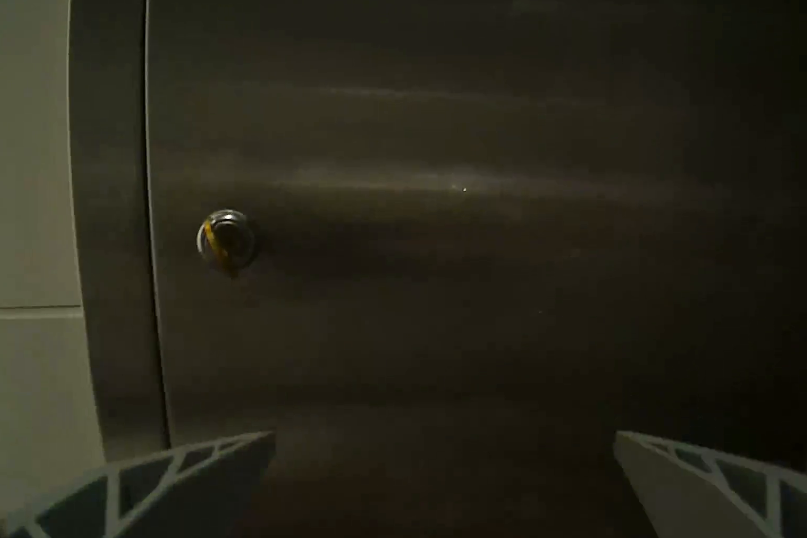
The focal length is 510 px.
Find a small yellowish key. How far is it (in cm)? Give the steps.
Position in the image: (211, 237)
Endpoints: (205, 221), (232, 276)
Size in the image = sqrt((232 - 205)**2 + (276 - 221)**2) = 61 px
True size ~ 2.2 cm
Distance = focal length * true size / size in the image = 510 * 2.2 / 61 = 18.4 cm
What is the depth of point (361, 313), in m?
0.202
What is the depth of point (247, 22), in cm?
16.3
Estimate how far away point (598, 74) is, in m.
0.209
